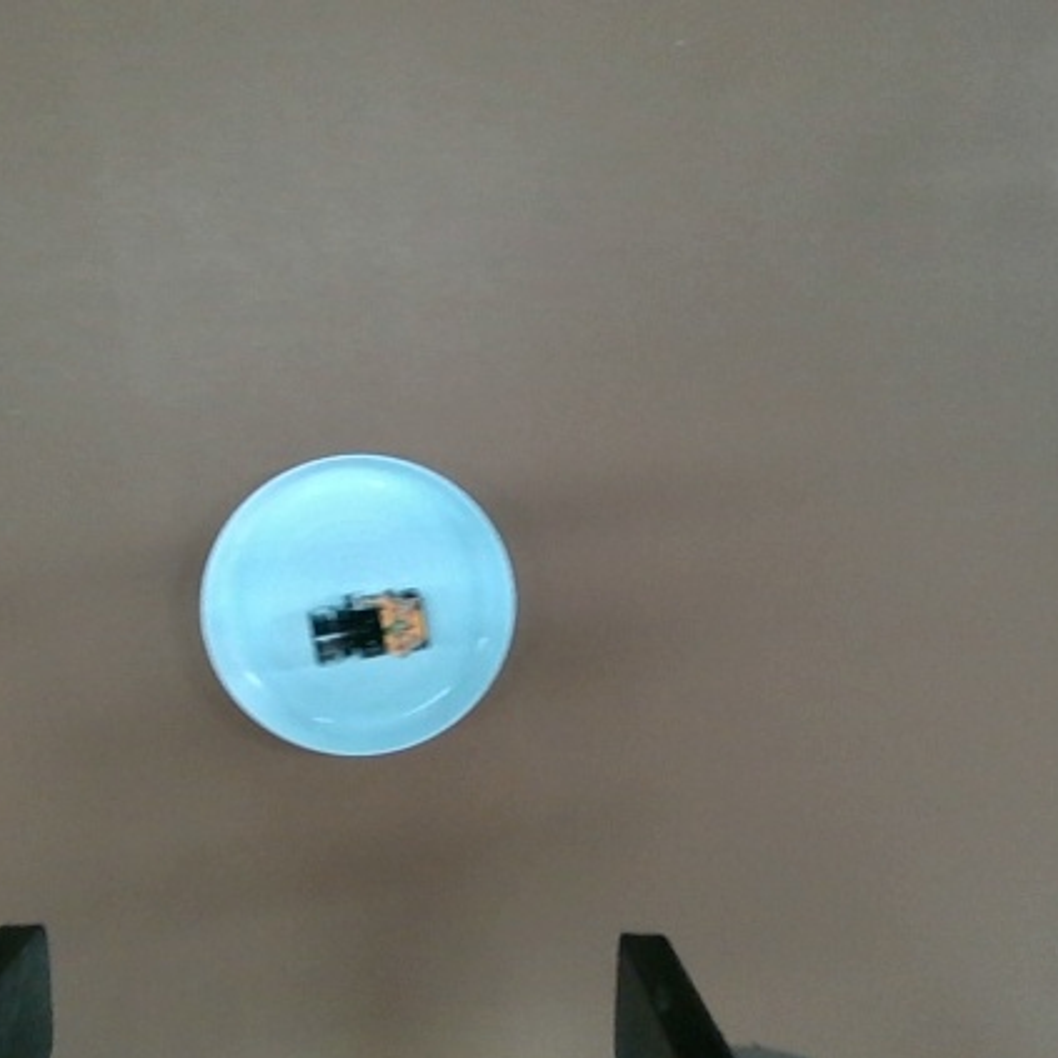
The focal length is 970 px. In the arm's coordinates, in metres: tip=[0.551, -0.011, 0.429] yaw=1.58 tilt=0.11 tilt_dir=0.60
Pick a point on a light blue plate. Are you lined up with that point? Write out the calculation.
Light blue plate: pixel (353, 523)
Going straight down, the gripper lands at: (335, 557)
Error right in the picture ≈ 0.010 m
Error up in the picture ≈ 0.020 m
Picture right, in the arm's axes = (cos(yaw), sin(yaw)) = (cos(1.58), sin(1.58)) = (-0.009, 1.000)
Picture up, in the arm's axes = (-sin(yaw), cos(yaw)) = (-1.000, -0.009)
Move = error right × picture right + error up × picture up = 0.010 × (-0.009, 1.000) + 0.020 × (-1.000, -0.009) = (-0.020, 0.010) m
Target = tip + move = (0.551, -0.011) + (-0.020, 0.010) = (0.531, -0.001) m
Distance to move = √((-0.020)² + 0.010²) = 0.022 m
Lined up (within 0.02 m)? 0.022 ≥ 0.02, so no
